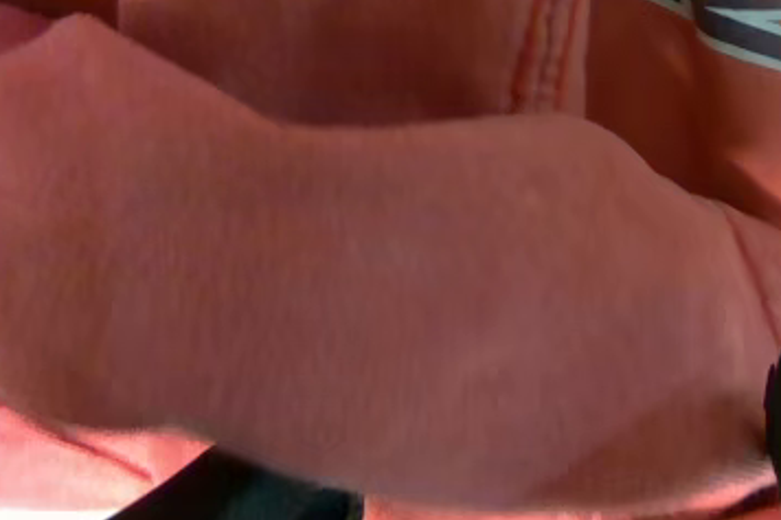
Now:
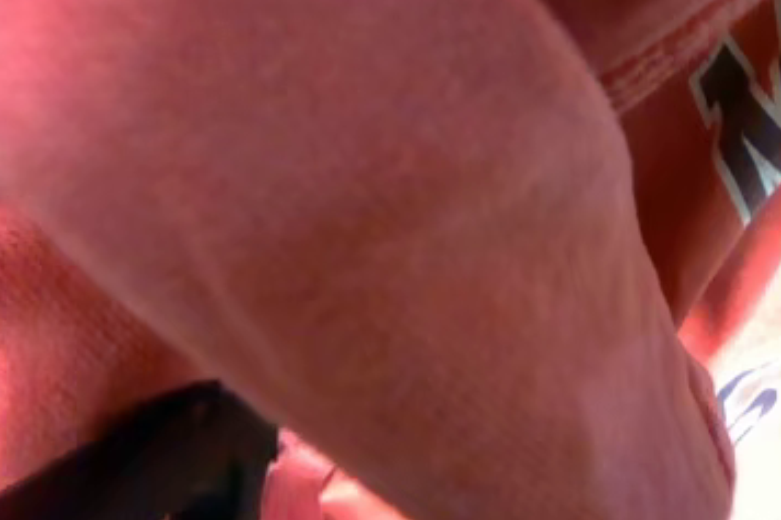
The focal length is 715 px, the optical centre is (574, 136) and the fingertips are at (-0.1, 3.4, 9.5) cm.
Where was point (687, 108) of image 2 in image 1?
[656, 17]
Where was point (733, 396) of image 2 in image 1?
out of view
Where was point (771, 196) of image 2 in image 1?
out of view
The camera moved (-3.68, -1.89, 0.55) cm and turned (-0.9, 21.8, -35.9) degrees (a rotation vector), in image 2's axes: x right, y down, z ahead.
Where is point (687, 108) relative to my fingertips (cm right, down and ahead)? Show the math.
In image 1: (656, 17)
Lens distortion: small
With the camera's turn undone = (656, 17) rotated by (0.9, -21.8, 35.9) degrees = (457, -7)
Parallax in x = 457 - 687 = -230 px
Pixels from centre = 457 - 574 = -117 px
Depth = (focal length * move right - pixels from centre * move ahead) / parallax = (715 * (-3.68) - (-117) * 0.55) / (-230) = (-2631.2 - (-64.35)) / (-230) = -2566.85 / (-230) = 11.2 cm
Right of the camera = (x - centre x) * depth / focal length = (687 - 574) * 11.2 / 715 = 1.8 cm
Down from the camera = (y - centre y) * depth / focal length = (108 - 136) * 11.2 / 715 = -0.4 cm
From the fingertips = (right, down, depth) - fingertips = (1.8, -0.4, 11.2) - (-0.1, 3.4, 9.5) = (1.9, -3.8, 1.7) cm
Would the fingertips close on that exact spot? no
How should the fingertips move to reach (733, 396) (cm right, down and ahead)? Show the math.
In image 1: out of view, so can't triangulate
Depth by eye ~ 18.8 cm
Right of the camera = (x - centre x) * depth / focal length = (733 - 574) * 18.8 / 715 = 4.2 cm
Down from the camera = (y - centre y) * depth / focal length = (396 - 136) * 18.8 / 715 = 6.8 cm
From the fingertips = (right, down, depth) - fingertips = (4.2, 6.8, 18.8) - (-0.1, 3.4, 9.5) = (4.3, 3.4, 9.3) cm
Would the fingertips close on that exact spot? no
